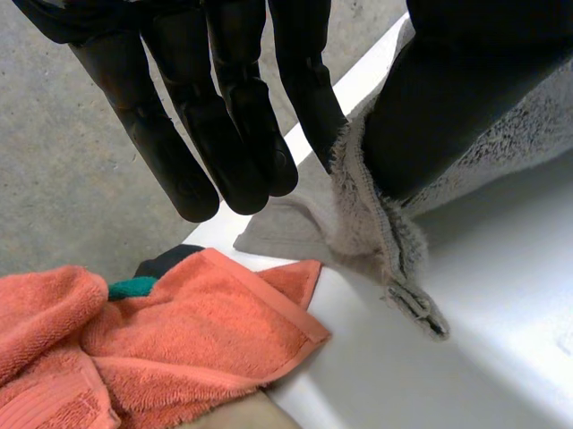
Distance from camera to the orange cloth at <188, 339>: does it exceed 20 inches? No.
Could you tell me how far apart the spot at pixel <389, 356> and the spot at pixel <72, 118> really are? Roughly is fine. 19 inches.
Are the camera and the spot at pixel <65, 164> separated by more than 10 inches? Yes.
